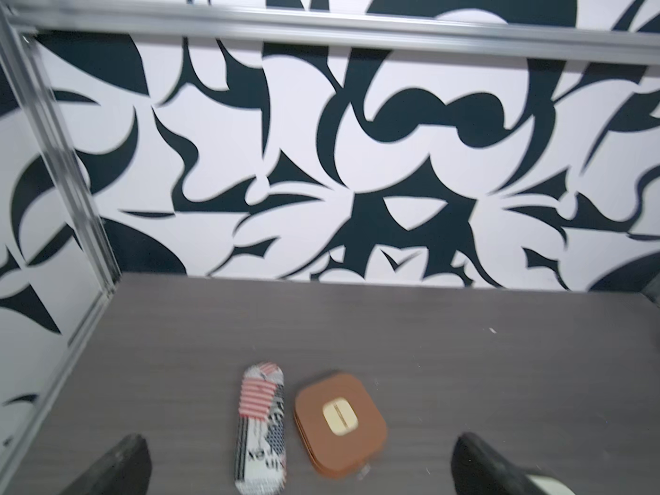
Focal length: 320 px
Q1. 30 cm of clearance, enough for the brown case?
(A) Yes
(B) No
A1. A

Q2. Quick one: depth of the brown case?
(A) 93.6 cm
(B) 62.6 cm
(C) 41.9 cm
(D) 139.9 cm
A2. C

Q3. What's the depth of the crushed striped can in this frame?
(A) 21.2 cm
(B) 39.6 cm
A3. B

